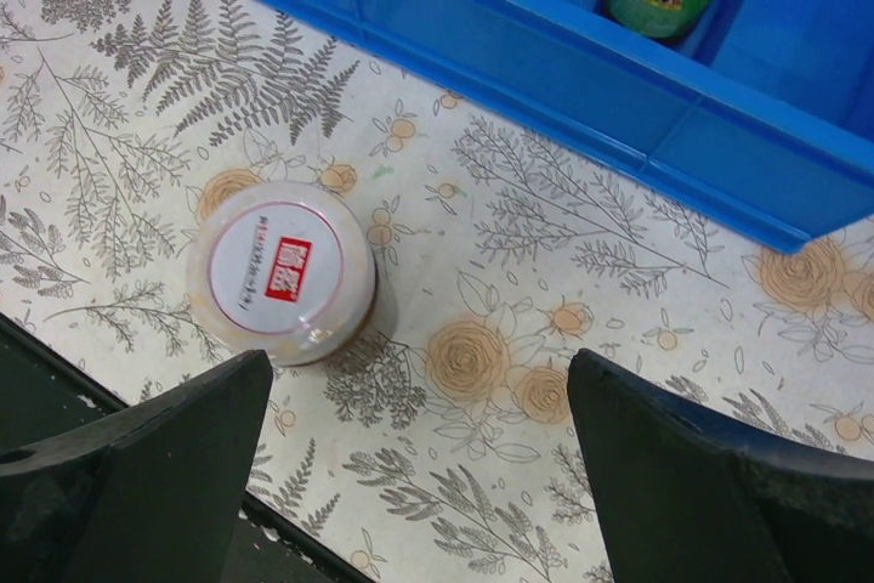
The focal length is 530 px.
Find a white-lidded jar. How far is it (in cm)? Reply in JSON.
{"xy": [279, 258], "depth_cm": 17.1}
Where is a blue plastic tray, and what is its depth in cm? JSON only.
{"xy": [762, 118], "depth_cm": 18.4}
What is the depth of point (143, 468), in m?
0.084
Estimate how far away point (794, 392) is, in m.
0.246
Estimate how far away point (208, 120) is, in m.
0.290
